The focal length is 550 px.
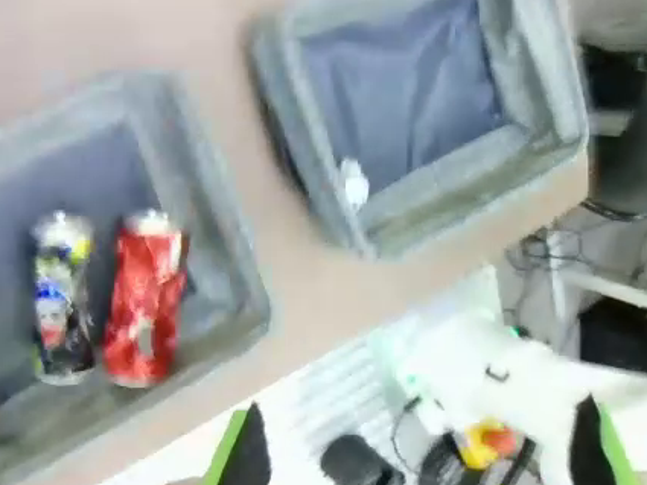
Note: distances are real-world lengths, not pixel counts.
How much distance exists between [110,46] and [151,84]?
0.07 m

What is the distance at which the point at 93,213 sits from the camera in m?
0.40

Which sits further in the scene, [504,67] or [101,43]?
[504,67]

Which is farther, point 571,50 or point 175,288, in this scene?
point 571,50

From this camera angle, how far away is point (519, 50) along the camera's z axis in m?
0.51

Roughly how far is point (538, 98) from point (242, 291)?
360 mm

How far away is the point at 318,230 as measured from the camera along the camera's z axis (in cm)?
50.1

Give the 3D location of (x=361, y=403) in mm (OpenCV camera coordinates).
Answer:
(52, 230, 763)

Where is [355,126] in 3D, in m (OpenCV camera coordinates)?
(0.027, -0.104, 0.488)

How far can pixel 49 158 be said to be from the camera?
0.37 m

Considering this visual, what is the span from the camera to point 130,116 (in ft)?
1.28

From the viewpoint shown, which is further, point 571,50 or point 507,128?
point 507,128

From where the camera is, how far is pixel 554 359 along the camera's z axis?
2.018ft

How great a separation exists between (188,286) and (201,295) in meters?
0.01

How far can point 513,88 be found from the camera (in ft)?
1.79

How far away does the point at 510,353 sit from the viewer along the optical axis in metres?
0.65

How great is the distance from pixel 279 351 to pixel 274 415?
22.3 centimetres
